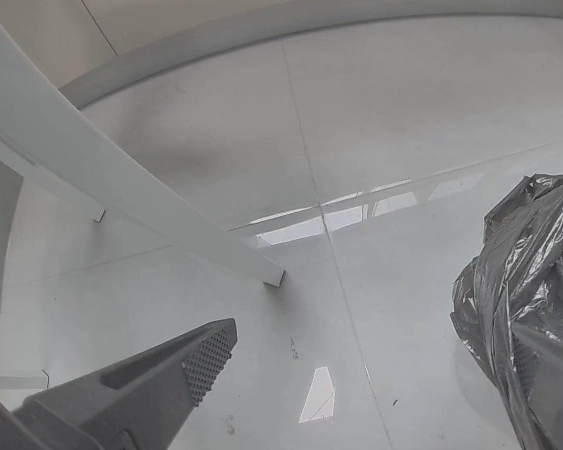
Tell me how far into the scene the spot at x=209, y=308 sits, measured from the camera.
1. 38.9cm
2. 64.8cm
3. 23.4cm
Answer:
1.
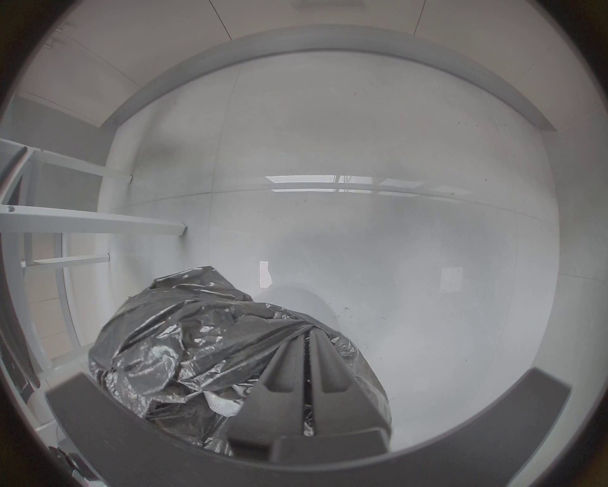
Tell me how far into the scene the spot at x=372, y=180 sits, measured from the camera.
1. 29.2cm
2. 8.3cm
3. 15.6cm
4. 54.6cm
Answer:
1.
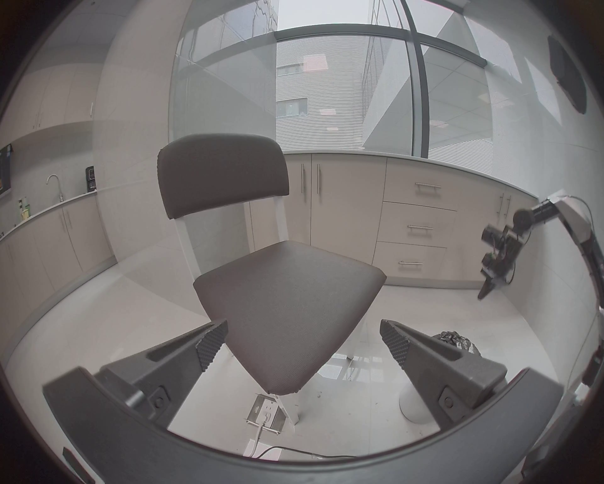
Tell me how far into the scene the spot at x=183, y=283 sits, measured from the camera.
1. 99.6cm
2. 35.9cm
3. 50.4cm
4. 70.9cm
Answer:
4.
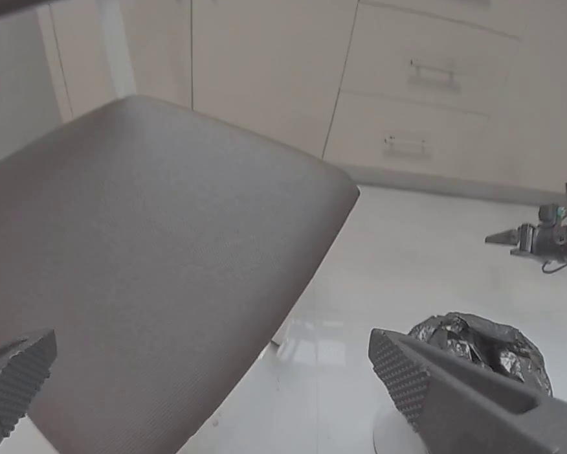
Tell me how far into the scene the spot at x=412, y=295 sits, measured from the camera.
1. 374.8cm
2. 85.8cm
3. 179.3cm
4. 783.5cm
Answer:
2.
